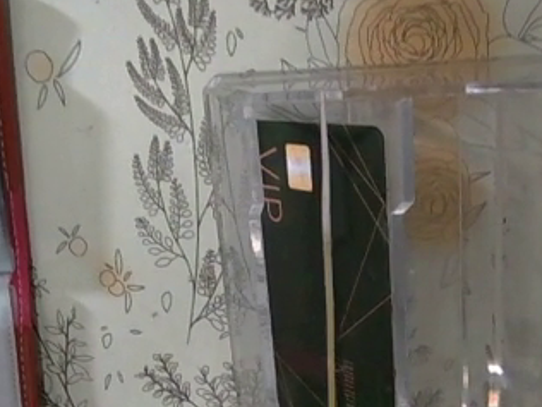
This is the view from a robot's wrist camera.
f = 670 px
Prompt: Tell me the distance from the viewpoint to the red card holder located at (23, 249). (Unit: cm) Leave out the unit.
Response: 20.4

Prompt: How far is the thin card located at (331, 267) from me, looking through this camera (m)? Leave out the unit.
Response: 0.148

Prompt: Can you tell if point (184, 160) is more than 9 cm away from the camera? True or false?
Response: True.

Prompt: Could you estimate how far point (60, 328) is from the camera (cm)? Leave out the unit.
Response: 21.1

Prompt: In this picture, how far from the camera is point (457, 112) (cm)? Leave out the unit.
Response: 18.1

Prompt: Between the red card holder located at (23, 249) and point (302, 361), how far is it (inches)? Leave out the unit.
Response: 3.8

